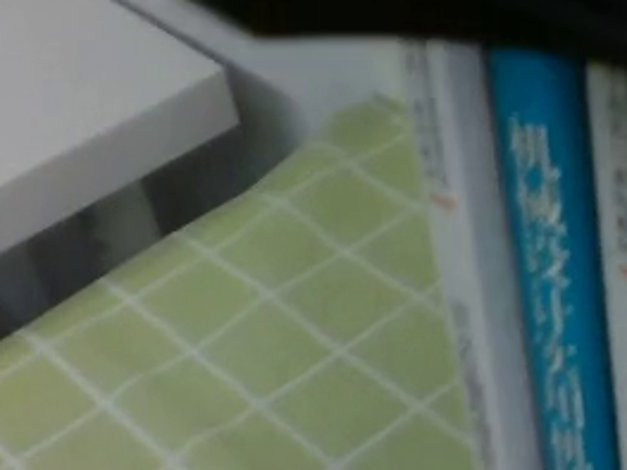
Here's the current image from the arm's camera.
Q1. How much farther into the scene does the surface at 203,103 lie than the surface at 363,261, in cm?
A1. 14.3cm

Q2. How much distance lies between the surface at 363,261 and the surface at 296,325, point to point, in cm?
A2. 4.4cm

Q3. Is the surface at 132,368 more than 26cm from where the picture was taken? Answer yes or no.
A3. yes

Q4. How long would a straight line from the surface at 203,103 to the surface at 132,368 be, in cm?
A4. 20.4cm

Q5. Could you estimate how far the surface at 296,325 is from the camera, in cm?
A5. 56.8cm

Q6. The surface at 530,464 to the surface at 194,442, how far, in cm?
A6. 26.8cm

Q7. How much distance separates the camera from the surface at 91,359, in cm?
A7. 57.7cm

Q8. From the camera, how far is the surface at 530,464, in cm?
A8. 27.7cm

